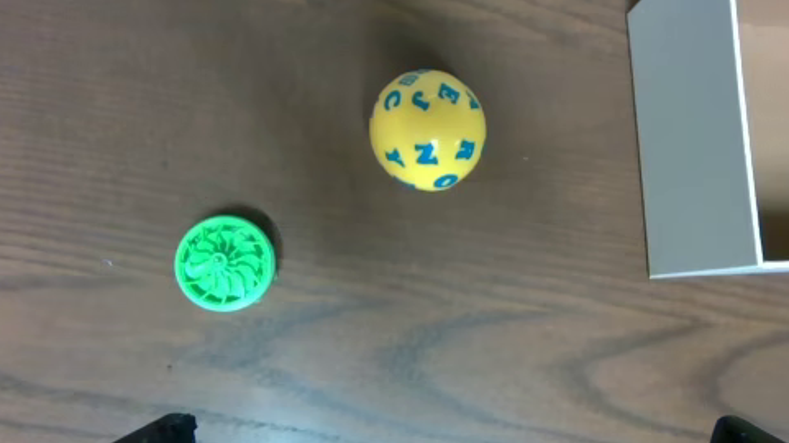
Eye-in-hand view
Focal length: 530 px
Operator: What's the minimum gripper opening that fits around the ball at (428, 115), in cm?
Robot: About 6 cm across.
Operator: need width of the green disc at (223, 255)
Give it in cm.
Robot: Approximately 5 cm.
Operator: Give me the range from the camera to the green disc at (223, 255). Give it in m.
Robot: Its depth is about 0.29 m.
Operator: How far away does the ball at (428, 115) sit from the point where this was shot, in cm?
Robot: 27 cm, roughly.
